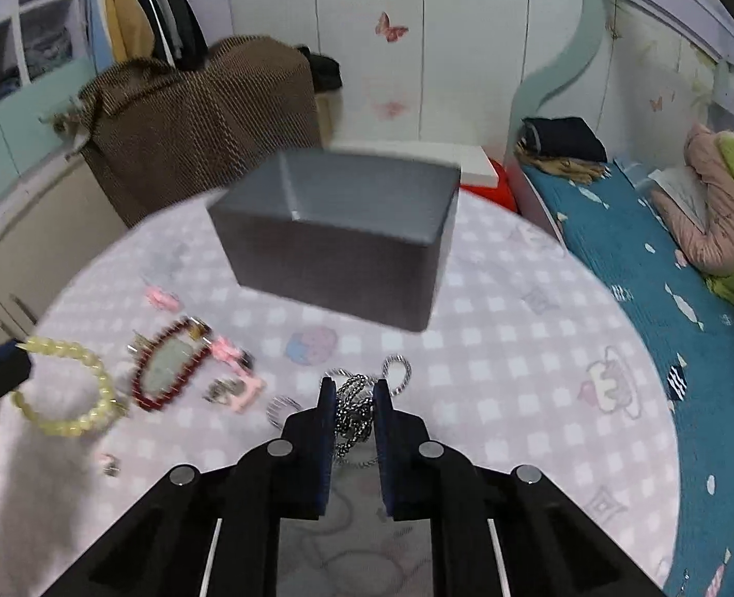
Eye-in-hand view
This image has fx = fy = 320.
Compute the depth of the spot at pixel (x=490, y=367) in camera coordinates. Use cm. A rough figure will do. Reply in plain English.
The spot at pixel (x=490, y=367) has a depth from the camera of 17 centimeters.
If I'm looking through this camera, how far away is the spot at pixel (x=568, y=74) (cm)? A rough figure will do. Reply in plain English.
The spot at pixel (x=568, y=74) appears at a camera distance of 84 centimeters.
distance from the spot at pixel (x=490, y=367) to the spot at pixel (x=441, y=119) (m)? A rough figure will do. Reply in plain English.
The spot at pixel (x=441, y=119) lies at a distance from the spot at pixel (x=490, y=367) of about 1.26 meters.
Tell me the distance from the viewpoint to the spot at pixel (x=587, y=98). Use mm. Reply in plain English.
From the viewpoint of this photo, the spot at pixel (x=587, y=98) is 888 millimeters away.
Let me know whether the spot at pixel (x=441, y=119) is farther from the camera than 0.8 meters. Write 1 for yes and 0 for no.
1
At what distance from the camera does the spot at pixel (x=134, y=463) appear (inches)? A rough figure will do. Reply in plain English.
In camera coordinates, the spot at pixel (x=134, y=463) has a depth of 5 inches.
